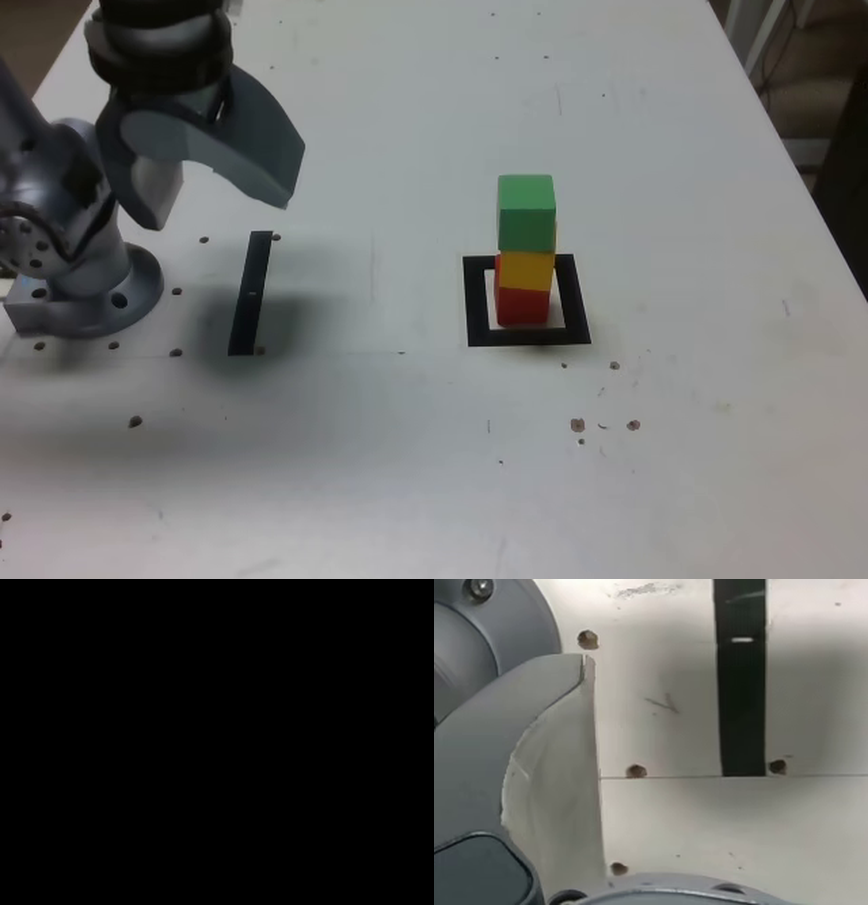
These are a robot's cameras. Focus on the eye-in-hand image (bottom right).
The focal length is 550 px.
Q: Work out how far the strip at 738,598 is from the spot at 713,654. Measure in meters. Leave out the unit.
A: 0.026
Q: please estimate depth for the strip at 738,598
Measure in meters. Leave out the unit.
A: 0.213
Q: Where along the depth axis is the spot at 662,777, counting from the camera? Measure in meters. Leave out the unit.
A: 0.264
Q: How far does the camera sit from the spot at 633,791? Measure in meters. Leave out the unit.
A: 0.270
